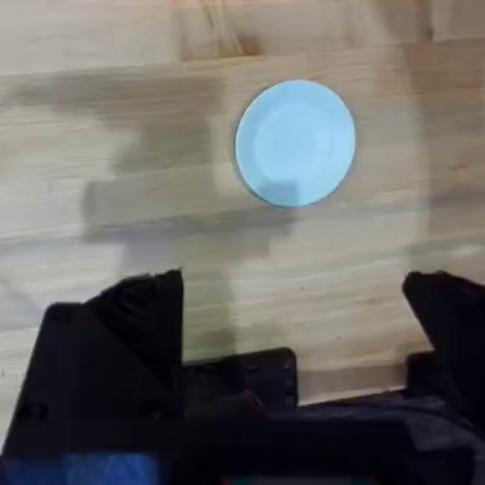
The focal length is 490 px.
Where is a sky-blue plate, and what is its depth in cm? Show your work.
Location: (297, 142)
Edge pixels: (294, 80), (294, 206)
Apparent size = 206 − 80 = 126 px
True size ≈ 11.6 cm
Depth = focal length × true size / apparent size = 490 × 11.6 / 126 = 45.1 cm
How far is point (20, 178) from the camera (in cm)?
43.9
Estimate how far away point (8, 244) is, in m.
0.451
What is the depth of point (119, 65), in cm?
42.7
